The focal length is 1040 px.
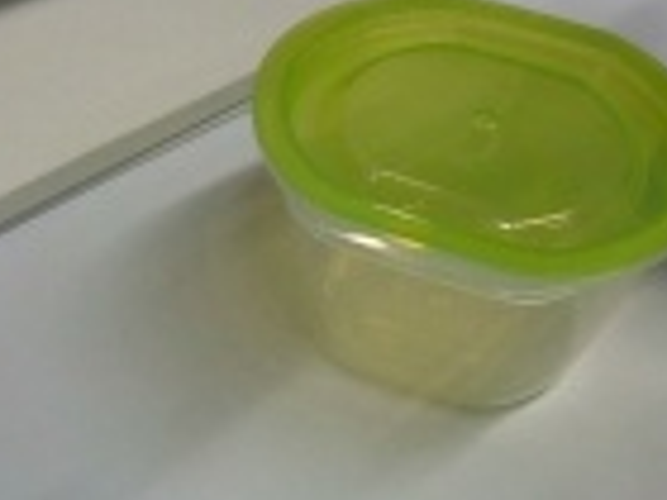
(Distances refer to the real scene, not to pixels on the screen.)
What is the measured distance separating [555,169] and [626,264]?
4.6 centimetres

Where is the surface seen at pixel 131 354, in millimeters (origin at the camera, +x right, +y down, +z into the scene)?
(-48, 25, 250)

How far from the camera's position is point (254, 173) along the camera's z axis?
12.00 inches

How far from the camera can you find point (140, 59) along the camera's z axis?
12.62 inches

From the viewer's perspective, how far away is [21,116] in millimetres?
292

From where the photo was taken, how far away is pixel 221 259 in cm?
27.7

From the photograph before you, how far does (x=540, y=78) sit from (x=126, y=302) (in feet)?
0.381

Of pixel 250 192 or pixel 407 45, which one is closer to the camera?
pixel 407 45

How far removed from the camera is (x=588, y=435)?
0.806 ft

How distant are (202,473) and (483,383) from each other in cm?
6.8

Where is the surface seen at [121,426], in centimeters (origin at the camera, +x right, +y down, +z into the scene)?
(-4.7, 3.9, 23.4)

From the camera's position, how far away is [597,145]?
0.236 meters

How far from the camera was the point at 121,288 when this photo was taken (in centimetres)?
26.5

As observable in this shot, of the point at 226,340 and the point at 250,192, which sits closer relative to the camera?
the point at 226,340

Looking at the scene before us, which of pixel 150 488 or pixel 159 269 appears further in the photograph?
pixel 159 269

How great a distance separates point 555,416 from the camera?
0.249m

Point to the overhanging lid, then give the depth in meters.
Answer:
(488, 121), 0.246 meters

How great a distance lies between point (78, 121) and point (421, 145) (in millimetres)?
106
